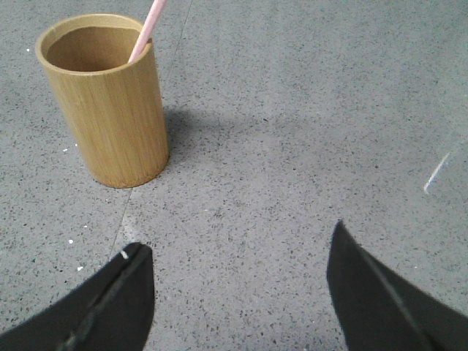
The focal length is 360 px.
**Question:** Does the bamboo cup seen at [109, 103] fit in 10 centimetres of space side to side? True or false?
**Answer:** true

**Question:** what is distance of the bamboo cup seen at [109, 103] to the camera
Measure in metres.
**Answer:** That's 0.262 metres.

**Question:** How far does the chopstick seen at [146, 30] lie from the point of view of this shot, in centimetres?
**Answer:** The camera is 25.9 centimetres from the chopstick seen at [146, 30].

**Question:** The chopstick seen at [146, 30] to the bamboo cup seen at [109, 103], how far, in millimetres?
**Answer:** About 59 millimetres apart.

